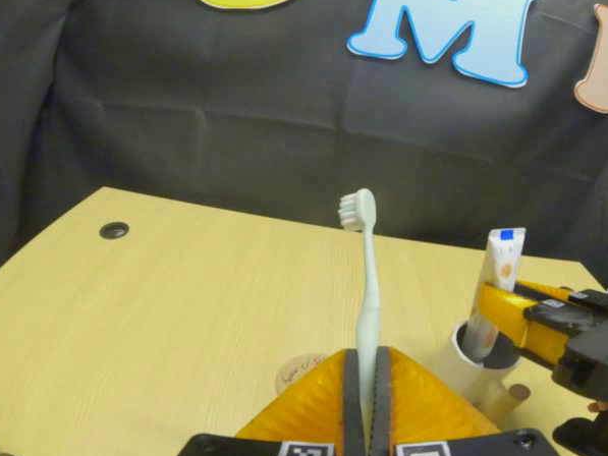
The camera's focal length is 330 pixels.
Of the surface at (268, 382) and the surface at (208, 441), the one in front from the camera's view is the surface at (208, 441).
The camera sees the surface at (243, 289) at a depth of 47.4 cm.
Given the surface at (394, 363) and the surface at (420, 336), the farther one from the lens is the surface at (420, 336).
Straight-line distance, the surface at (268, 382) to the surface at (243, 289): 17.7 cm.
